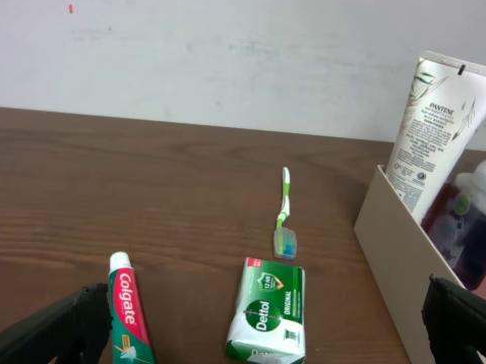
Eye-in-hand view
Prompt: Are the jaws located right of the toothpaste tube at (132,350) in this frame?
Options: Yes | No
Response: Yes

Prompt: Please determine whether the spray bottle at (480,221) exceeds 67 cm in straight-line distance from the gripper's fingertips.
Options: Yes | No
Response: No

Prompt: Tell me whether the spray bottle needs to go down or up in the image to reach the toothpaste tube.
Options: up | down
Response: down

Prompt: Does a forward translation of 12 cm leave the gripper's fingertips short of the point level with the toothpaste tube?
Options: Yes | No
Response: No

